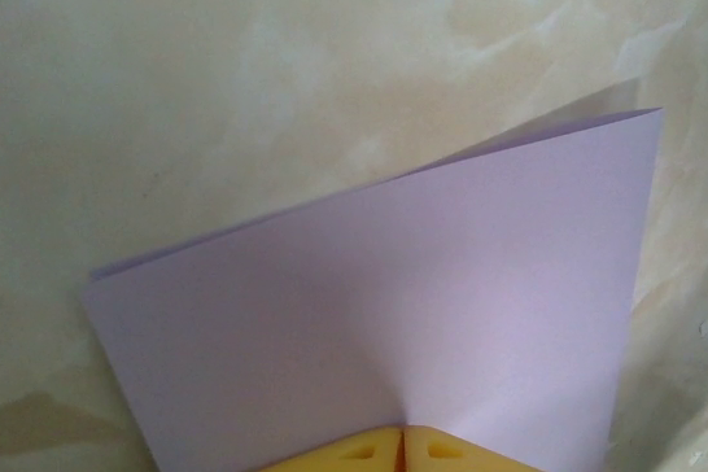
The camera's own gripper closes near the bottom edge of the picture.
the paper at column 450, row 297 vertical displacement from fingertip boresight, wrist camera (inches; positive means down) = -1.1
the paper at column 450, row 297 left-right offset from the gripper axis (inches; count right as positive) = +0.3
the paper at column 450, row 297 depth along approach from the jaw tips (inches) = 0.2
